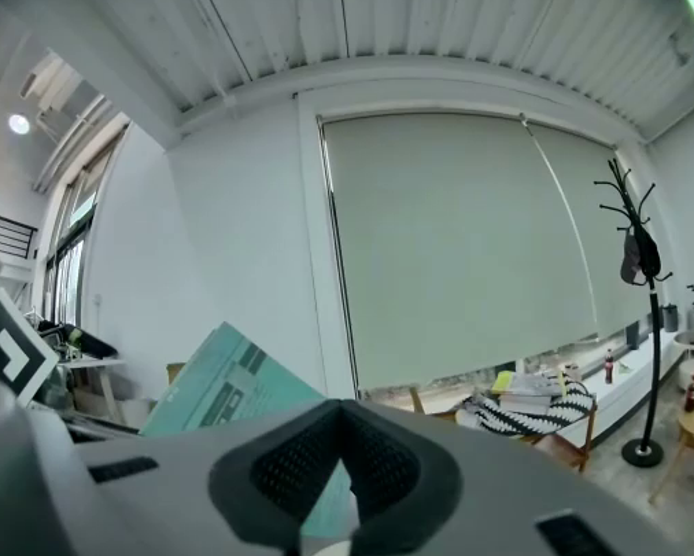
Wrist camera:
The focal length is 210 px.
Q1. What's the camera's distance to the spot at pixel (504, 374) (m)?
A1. 0.704

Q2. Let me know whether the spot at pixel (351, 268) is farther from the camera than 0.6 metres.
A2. Yes

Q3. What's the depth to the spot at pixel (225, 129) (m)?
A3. 1.246

